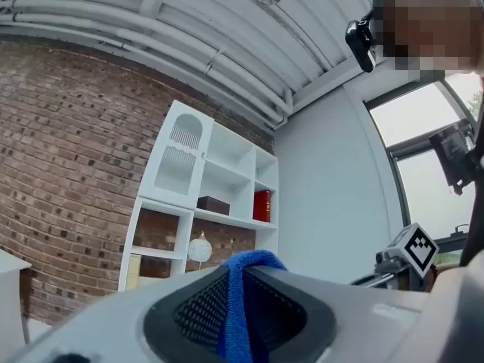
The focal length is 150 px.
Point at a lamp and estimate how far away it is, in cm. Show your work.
Location: (200, 250)
Edge pixels: (191, 241), (209, 257)
Apparent size = √((209 − 191)² + (257 − 241)²) = 24 px
Real size ≈ 12.9 cm
Distance = focal length × real size ÷ apparent size = 150 × 12.9 ÷ 24 = 80.6 cm
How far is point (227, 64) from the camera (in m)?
1.081
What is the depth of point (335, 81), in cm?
117.9
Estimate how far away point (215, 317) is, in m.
0.085
